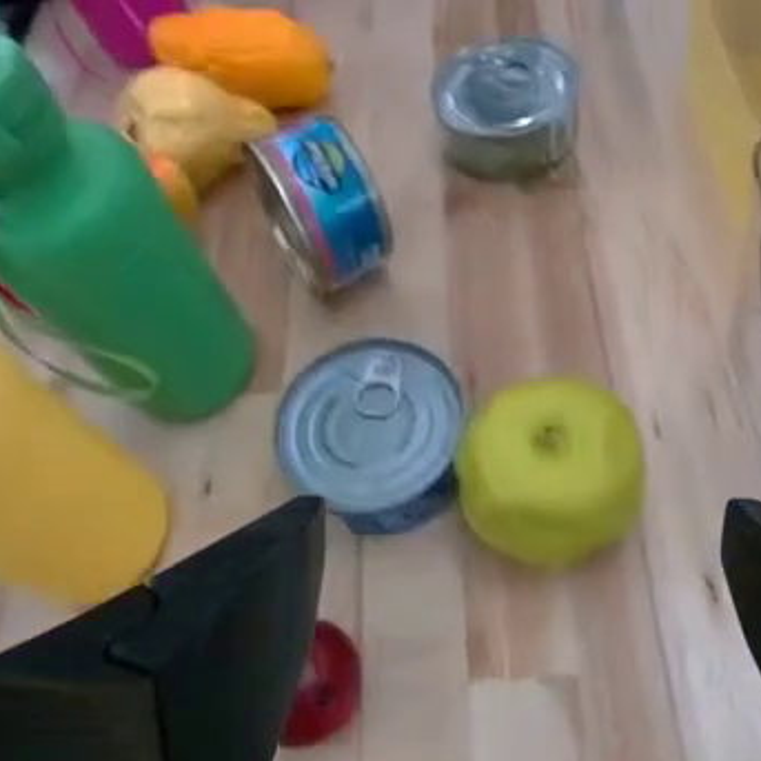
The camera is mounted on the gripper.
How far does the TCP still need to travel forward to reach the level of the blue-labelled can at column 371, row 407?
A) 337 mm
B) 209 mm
B)
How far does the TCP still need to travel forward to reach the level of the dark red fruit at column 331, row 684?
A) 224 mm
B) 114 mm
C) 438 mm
B)
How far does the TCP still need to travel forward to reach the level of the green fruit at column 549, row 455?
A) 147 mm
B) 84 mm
A)
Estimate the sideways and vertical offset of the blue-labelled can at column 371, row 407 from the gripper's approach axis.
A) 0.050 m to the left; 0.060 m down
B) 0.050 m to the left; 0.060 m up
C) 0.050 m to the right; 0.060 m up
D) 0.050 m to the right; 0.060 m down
A)
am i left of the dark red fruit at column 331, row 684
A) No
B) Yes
A)
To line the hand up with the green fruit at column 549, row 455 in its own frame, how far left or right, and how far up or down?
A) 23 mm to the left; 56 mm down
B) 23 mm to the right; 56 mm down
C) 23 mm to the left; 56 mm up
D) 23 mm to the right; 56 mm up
B)
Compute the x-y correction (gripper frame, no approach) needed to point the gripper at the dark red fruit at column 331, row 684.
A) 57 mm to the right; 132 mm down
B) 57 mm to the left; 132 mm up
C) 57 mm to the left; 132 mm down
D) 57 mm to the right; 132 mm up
C)
